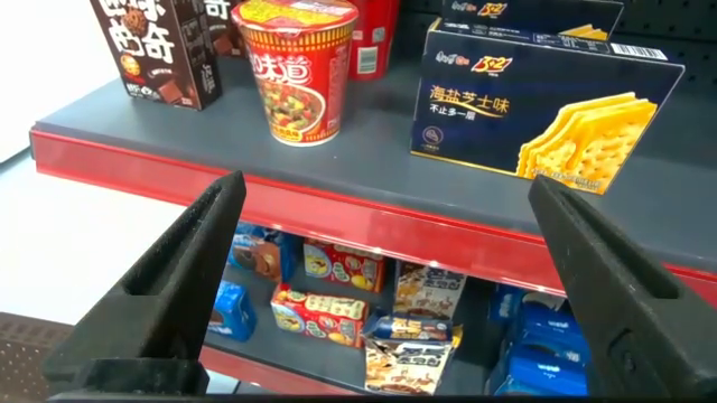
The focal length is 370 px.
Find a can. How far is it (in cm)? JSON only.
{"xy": [374, 29], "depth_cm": 38.0}
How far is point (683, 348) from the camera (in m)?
0.066
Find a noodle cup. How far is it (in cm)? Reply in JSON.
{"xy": [297, 31], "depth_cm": 25.3}
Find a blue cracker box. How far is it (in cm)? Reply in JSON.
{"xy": [539, 102], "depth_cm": 26.1}
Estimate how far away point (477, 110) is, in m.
0.279
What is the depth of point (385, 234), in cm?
28.9
